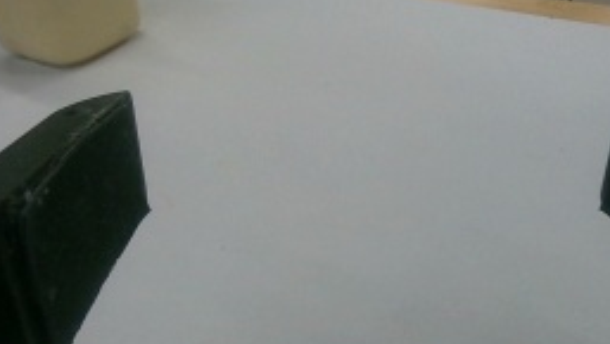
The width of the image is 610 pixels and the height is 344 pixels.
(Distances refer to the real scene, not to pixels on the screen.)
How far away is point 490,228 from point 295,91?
0.15 m

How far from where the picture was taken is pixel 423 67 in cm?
33.3

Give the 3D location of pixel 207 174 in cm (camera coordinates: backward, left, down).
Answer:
(-26.3, 4.8, 0.1)

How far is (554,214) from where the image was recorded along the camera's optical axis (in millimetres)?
218

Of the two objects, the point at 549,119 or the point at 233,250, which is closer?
the point at 233,250

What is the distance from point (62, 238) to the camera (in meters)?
0.07

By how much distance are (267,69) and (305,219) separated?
0.15 metres

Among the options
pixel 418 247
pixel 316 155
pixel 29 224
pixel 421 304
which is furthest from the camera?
pixel 316 155

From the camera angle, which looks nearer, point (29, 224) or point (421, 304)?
point (29, 224)

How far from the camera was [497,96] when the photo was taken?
0.975ft

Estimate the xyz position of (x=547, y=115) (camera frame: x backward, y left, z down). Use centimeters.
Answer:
(-27.8, -13.5, -3.2)

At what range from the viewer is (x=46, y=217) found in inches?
2.79

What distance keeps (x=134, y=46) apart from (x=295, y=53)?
0.418 ft

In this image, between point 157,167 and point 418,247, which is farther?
point 157,167

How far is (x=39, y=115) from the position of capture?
322 millimetres

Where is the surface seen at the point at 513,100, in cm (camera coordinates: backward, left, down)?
(-29.1, -12.2, -4.1)

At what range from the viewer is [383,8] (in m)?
0.42

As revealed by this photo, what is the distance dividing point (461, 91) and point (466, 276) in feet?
0.47

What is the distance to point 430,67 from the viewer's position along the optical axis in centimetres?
33.2

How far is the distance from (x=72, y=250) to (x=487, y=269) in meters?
0.16

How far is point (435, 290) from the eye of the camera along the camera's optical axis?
0.637 feet

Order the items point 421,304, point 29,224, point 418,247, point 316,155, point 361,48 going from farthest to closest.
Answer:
1. point 361,48
2. point 316,155
3. point 418,247
4. point 421,304
5. point 29,224

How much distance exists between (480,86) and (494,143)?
5.9cm
